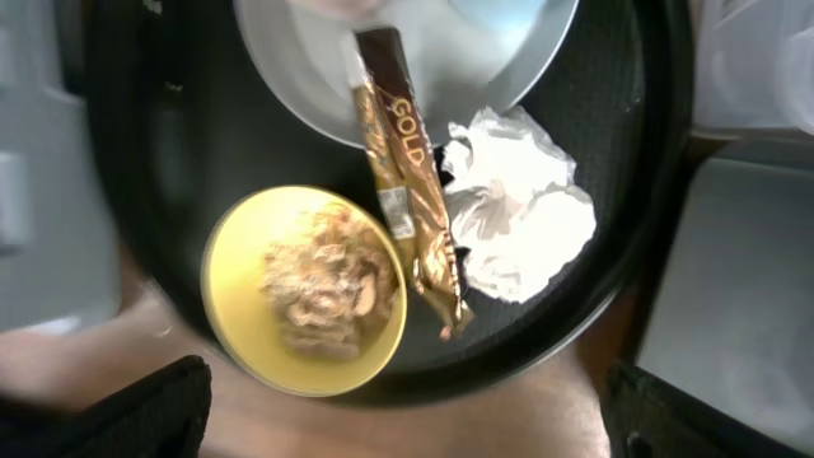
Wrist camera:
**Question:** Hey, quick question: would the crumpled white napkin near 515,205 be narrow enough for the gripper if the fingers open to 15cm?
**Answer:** Yep.

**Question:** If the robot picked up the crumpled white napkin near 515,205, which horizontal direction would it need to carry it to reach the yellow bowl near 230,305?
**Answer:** left

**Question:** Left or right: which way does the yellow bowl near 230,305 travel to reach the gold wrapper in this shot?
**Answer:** right

